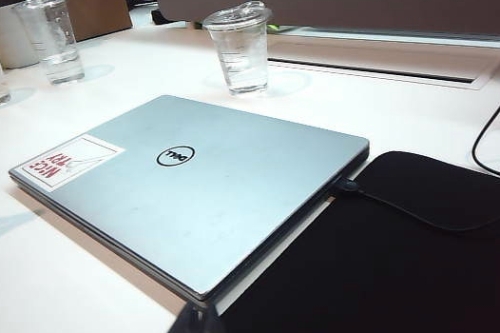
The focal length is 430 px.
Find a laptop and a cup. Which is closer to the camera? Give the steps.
Laptop: pixel (189, 186), depth ~ 38.8 cm
Cup: pixel (238, 28), depth ~ 55.4 cm
Depths: 38.8 < 55.4
Answer: laptop
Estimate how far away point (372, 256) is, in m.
0.297
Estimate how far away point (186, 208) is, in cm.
36.1
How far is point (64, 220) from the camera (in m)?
0.409
